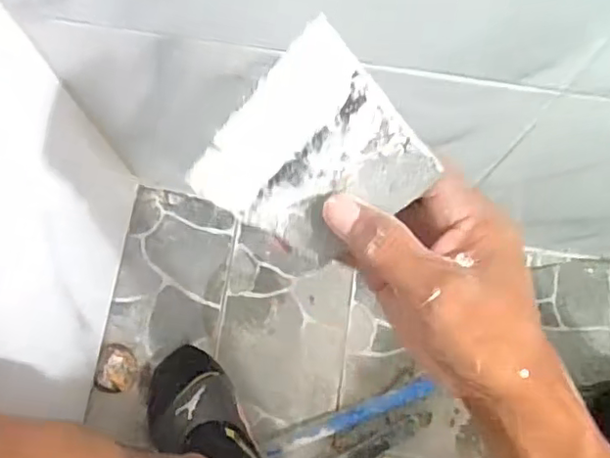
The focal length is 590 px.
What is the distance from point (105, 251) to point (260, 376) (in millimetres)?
244

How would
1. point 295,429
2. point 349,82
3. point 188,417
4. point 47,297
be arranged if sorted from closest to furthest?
point 349,82
point 47,297
point 188,417
point 295,429

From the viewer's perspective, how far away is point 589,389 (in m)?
0.729

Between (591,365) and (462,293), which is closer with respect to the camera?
(462,293)

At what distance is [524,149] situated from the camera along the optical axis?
1.724ft

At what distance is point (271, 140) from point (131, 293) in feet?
1.795

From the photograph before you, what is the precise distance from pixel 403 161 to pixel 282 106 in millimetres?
57

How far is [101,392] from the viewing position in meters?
0.717

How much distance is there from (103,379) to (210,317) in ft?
0.479

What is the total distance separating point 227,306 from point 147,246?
13.1 cm

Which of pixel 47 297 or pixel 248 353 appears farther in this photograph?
pixel 248 353

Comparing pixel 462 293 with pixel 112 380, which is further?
pixel 112 380

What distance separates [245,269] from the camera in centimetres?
77.3

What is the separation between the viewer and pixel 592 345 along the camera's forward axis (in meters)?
0.749

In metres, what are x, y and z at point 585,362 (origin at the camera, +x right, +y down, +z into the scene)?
(0.342, 0.163, 0.737)

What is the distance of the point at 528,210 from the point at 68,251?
1.743 ft

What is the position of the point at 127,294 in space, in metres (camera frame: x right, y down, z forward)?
(-0.225, 0.083, 0.753)

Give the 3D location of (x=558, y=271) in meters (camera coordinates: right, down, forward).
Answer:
(0.328, 0.055, 0.778)

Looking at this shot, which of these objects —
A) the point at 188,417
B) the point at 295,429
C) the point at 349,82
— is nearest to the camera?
the point at 349,82

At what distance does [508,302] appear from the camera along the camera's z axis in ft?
0.821

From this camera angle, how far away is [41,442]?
33.1cm

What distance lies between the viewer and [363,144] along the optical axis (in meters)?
0.253

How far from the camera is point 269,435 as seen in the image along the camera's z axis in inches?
27.89
